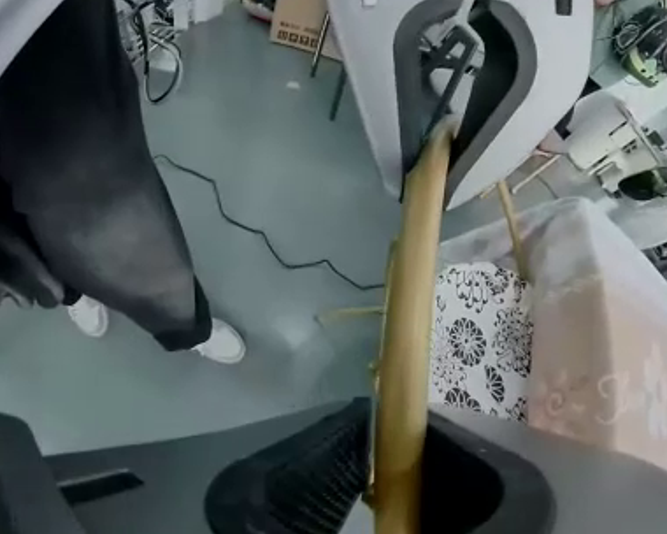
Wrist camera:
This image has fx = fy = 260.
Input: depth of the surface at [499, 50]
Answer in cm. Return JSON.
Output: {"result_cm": 7.2}
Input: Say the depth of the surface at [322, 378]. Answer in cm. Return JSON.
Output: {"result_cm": 76.7}
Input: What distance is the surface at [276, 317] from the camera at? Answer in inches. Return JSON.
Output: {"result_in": 31.6}
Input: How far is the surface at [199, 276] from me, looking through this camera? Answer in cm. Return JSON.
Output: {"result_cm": 78.8}
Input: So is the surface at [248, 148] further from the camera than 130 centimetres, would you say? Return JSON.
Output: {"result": false}
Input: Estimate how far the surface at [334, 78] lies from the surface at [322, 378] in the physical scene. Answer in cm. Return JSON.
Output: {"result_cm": 138.1}
